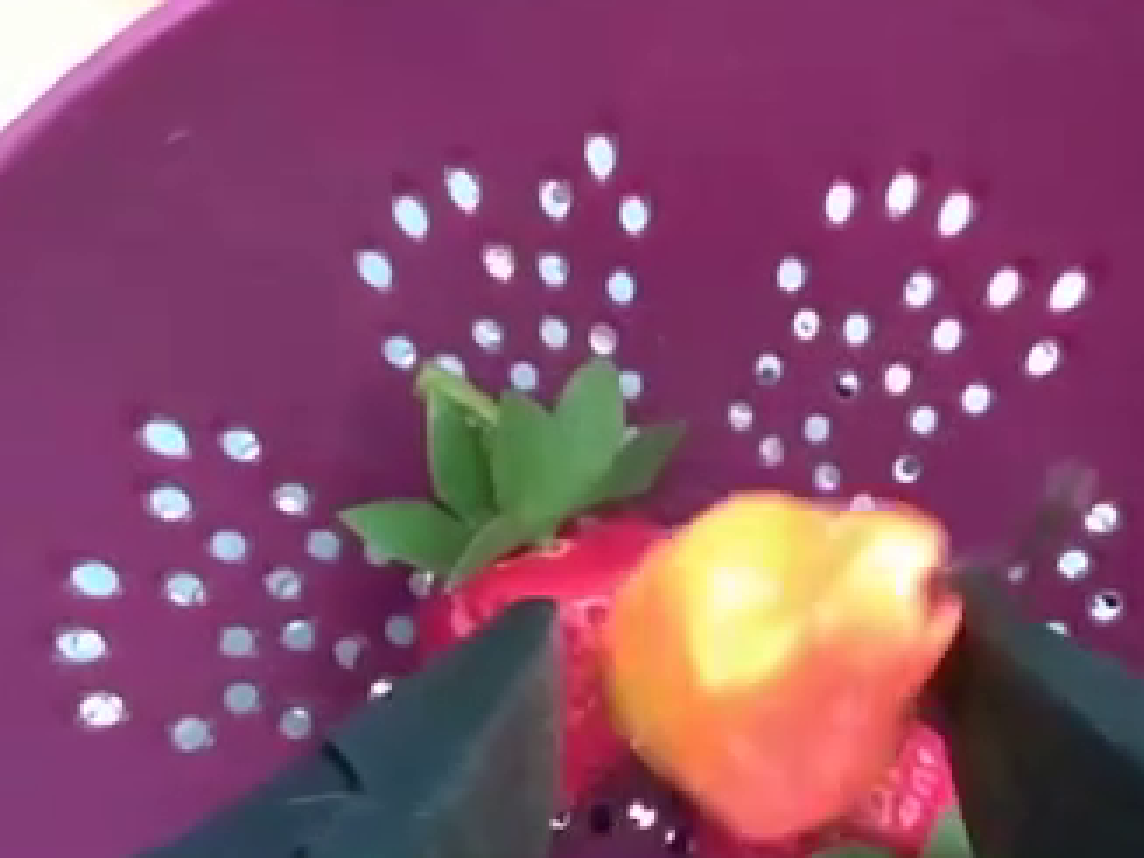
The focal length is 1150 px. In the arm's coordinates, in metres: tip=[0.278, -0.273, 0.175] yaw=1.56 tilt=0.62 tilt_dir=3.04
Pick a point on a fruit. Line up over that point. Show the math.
Fruit: pixel (774, 663)
Where the gripper would land: (776, 656)
Error right in the image ≈ -0.001 m
Error up in the image ≈ -0.001 m
Image right, in the arm's axes = (cos(yaw), sin(yaw)) = (cos(1.56), sin(1.56)) = (0.011, 1.000)
Image up, in the arm's axes = (-sin(yaw), cos(yaw)) = (-1.000, 0.011)
Move = error right * image right + error up * image up = -0.001 * (0.011, 1.000) + (-0.001) * (-1.000, 0.011) = (0.001, -0.001) m
New position = tip + move = (0.278, -0.273) + (0.001, -0.001) = (0.279, -0.274) m
Distance to move = sqrt(0.001^2 + (-0.001)^2) = 0.001 m
Lined up to begin with (within 0.02 m)? 0.001 < 0.02, so yes
